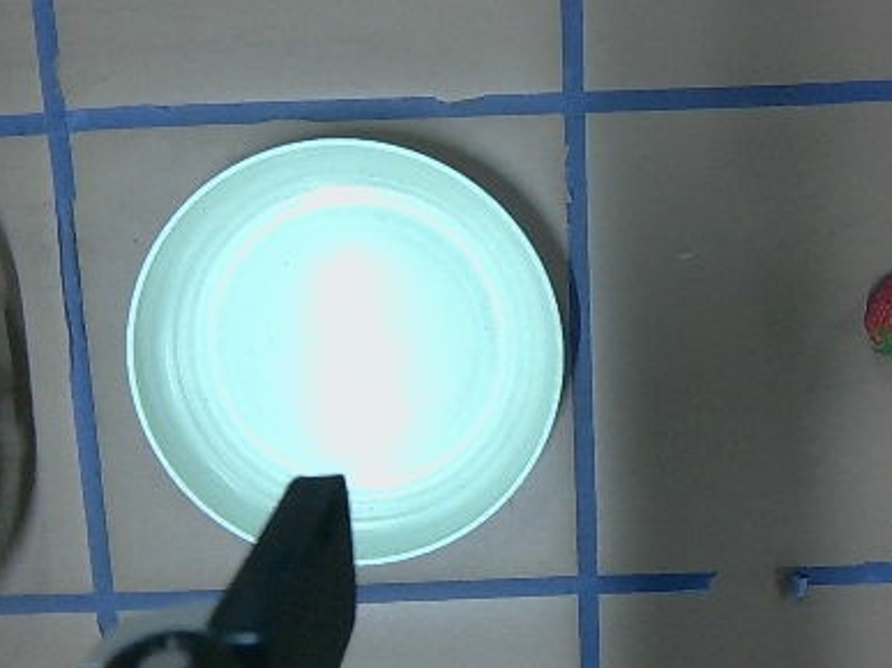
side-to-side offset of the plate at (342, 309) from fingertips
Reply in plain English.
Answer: To line the gripper up with the plate at (342, 309), it needs to move 13.6 cm left.
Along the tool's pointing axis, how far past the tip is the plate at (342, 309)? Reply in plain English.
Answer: Looking down the gripper's axis, the fingertips are behind the plate at (342, 309) by 33.2 cm.
